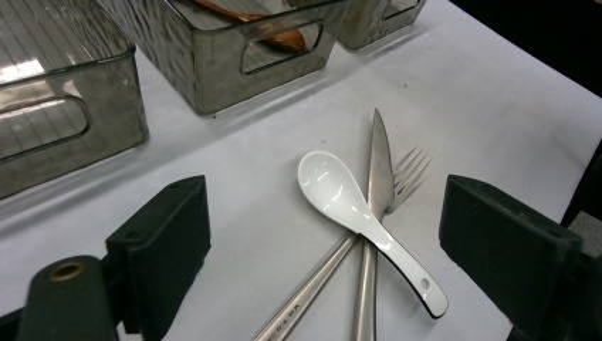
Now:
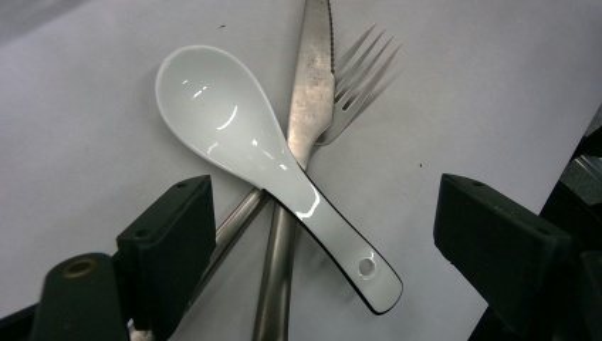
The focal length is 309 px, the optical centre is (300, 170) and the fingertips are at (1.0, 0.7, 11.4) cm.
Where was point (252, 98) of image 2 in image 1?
[348, 182]
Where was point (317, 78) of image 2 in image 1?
[382, 174]
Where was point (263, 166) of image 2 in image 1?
[356, 219]
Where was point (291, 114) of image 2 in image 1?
[369, 193]
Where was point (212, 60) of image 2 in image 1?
[327, 159]
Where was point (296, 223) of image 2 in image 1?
[377, 256]
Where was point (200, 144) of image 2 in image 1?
[320, 205]
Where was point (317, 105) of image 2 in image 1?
[383, 190]
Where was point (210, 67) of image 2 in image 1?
[326, 163]
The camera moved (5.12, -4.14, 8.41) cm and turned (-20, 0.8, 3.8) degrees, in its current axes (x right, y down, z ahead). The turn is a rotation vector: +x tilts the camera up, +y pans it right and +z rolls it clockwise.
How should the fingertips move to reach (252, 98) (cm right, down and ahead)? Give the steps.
Same point in image 1: (348, 182)
Lens distortion: small
Without the rotation = (348, 182) rotated by (20, -0.8, -3.8) degrees = (343, 68)
Parallax in x = 343 − 252 = 91 px
Pixels from centre = 343 − 300 = 43 px
Depth = (focal length × move right − pixels from centre × move ahead) / parallax = (309 × 5.12 − 43 × 8.41) / 91 = (1582.08 − 361.63) / 91 = 1220.45 / 91 = 13.4 cm
Right of the camera = (x − centre x) × depth / focal length = (252 − 300) × 13.4 / 309 = -2.1 cm
Down from the camera = (y − centre y) × depth / focal length = (98 − 170) × 13.4 / 309 = -3.1 cm
Offset = (right, down, depth) − fingertips = (-2.1, -3.1, 13.4) − (1.0, 0.7, 11.4) = (-3.1, -3.8, 2.0) cm
Is that point where the fingertips would close? no
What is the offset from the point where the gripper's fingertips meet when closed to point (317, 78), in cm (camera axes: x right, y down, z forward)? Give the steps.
Same point in image 1: (382, 174)
Lens distortion: small
Without the rotation = (382, 174) rotated by (20, -0.8, -3.8) degrees = (379, 56)
Parallax in x = 379 − 317 = 62 px
Pixels from centre = 379 − 300 = 79 px
Depth = (focal length × move right − pixels from centre × move ahead) / parallax = (309 × 5.12 − 79 × 8.41) / 62 = (1582.08 − 664.39) / 62 = 917.69 / 62 = 14.8 cm
Right of the camera = (x − centre x) × depth / focal length = (317 − 300) × 14.8 / 309 = 0.8 cm
Down from the camera = (y − centre y) × depth / focal length = (78 − 170) × 14.8 / 309 = -4.4 cm
Offset = (right, down, depth) − fingertips = (0.8, -4.4, 14.8) − (1.0, 0.7, 11.4) = (-0.2, -5.1, 3.4) cm
Is that point where the fingertips would close? no
